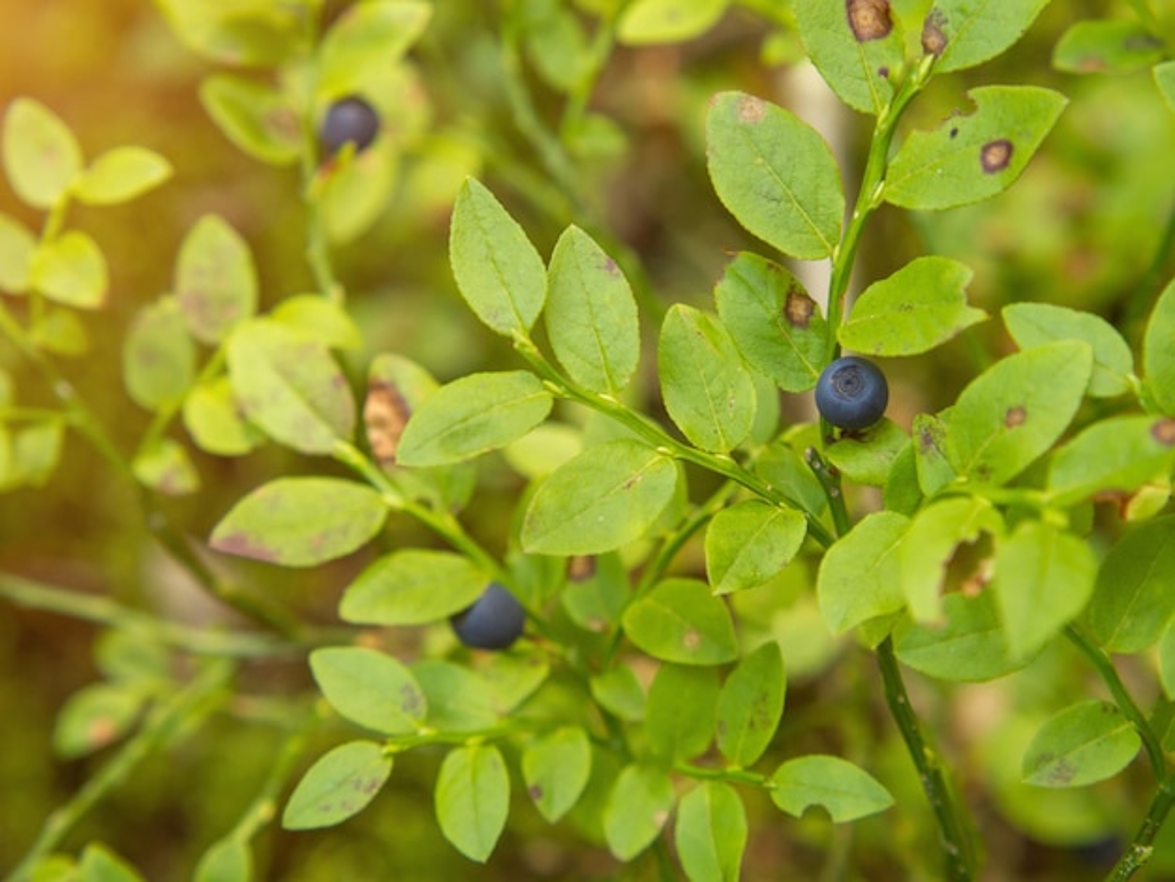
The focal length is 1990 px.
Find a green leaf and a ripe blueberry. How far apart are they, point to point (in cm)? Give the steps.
Green leaf: pixel (973, 149), depth ≈ 20.2 cm
Ripe blueberry: pixel (853, 393), depth ≈ 20.1 cm
Difference across the image ≈ 2.8 cm
Depth difference = 20.2 − 20.1 = 0.1 cm
Straight-line distance = √(difference across the image² + depth difference²) = √(2.8² + 0.1²) = 2.8 cm
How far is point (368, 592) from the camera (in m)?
0.233
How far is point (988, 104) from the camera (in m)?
0.201
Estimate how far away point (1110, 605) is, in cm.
20.5
